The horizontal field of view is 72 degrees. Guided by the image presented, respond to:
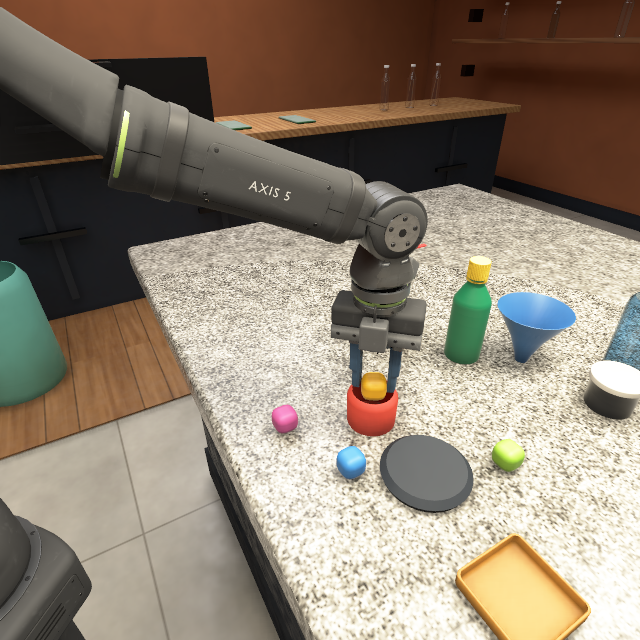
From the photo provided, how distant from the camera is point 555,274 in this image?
102.4cm

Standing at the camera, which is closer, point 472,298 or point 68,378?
point 472,298

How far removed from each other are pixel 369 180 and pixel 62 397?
2.359 metres

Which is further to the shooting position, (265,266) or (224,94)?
(224,94)

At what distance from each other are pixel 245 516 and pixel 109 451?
2.821 ft

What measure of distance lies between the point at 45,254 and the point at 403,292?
250.9 cm

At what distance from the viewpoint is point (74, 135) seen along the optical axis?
31.4 centimetres

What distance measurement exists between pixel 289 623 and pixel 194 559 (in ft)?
1.593

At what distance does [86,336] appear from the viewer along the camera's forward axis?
95.72 inches

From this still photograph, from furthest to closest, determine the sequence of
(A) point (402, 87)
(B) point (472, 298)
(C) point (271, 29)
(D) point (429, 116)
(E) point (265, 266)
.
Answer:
(A) point (402, 87), (C) point (271, 29), (D) point (429, 116), (E) point (265, 266), (B) point (472, 298)

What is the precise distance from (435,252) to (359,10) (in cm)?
456.1

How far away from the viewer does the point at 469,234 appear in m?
1.238

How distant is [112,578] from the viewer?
4.408 feet

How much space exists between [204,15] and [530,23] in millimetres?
2975

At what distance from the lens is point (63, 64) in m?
0.296

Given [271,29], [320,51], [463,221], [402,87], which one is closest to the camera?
[463,221]

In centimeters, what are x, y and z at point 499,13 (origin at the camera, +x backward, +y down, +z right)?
(-427.7, -299.4, 175.4)

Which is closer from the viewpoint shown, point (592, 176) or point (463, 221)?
point (463, 221)

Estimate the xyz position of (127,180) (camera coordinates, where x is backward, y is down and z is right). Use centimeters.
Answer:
(-34.0, -10.8, -14.9)

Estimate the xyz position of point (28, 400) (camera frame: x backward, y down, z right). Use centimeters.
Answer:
(-199.0, 36.6, -132.5)

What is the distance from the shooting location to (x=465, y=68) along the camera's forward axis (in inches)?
169.99

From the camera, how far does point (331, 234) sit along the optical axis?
1.420 feet

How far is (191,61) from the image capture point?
2.263 meters
